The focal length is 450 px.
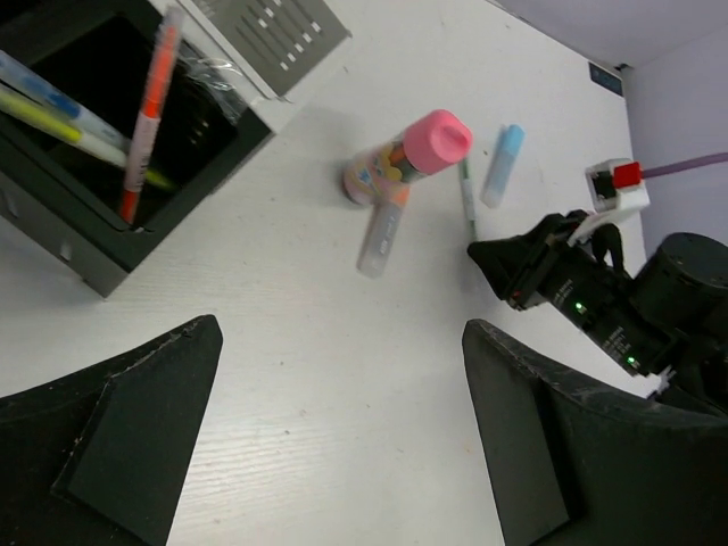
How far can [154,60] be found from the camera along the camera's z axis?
207 mm

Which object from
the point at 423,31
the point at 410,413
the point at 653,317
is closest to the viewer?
the point at 653,317

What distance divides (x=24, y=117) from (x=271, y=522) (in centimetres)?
31.3

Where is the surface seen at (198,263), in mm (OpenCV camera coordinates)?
(-120, -11, 340)

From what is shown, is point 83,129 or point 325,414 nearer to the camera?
point 83,129

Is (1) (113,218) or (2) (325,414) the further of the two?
(2) (325,414)

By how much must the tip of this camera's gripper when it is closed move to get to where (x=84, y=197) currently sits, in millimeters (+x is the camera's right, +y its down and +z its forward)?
(-110, -51, 39)

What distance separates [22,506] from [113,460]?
0.02 meters

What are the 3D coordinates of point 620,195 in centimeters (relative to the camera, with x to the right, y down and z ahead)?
(21.3, -6.6, 35.6)

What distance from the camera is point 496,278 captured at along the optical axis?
0.47 metres

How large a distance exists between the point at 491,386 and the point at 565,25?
0.77 metres

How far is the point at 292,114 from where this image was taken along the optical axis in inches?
9.91

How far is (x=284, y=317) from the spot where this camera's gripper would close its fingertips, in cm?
23.1

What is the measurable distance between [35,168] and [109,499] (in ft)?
0.51

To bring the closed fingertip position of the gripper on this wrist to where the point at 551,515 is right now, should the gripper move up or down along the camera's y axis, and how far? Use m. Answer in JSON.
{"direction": "down", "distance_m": 0.028}

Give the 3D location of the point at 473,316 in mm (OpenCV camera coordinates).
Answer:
(131, 44, 497)

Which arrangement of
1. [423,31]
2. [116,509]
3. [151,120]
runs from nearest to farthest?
[116,509] → [151,120] → [423,31]

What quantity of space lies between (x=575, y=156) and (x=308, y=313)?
503mm

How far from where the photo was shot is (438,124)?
32.0 cm

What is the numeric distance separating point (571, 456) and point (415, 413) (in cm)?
37.7

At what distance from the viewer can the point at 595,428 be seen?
6.7 cm

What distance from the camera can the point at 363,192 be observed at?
0.40 m

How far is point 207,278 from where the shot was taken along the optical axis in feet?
1.12

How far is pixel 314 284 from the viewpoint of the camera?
39.3 cm

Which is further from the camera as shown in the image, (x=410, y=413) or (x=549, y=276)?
(x=410, y=413)

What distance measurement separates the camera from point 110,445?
87 mm

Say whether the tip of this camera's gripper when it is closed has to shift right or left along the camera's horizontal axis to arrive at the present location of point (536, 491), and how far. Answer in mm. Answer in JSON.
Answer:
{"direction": "right", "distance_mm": 42}
